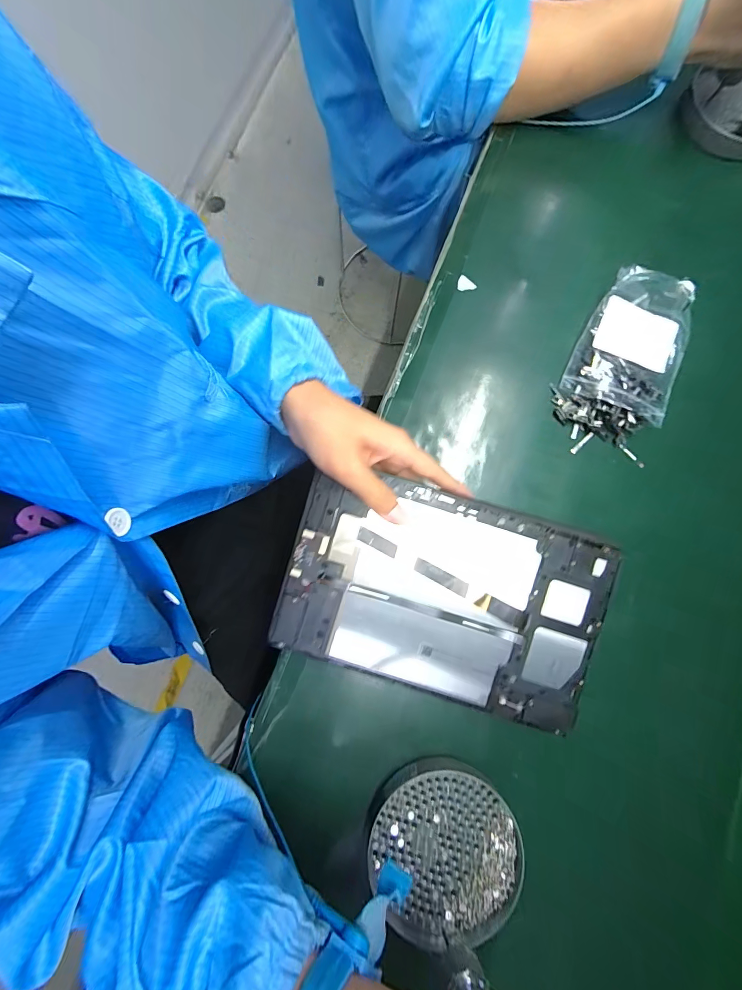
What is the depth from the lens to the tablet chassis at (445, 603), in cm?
28.2
